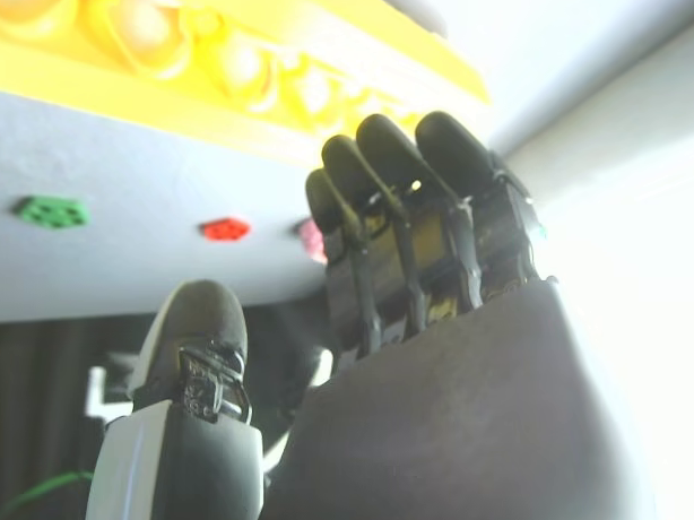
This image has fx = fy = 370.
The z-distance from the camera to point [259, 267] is 0.624 meters.
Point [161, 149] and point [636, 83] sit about 0.434 meters from each other.
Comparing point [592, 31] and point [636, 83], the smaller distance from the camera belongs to point [592, 31].
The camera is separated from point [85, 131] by 0.289 meters.
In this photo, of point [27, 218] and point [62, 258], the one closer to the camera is point [27, 218].
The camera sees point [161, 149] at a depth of 0.323 meters.
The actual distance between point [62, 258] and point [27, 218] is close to 0.117 meters.
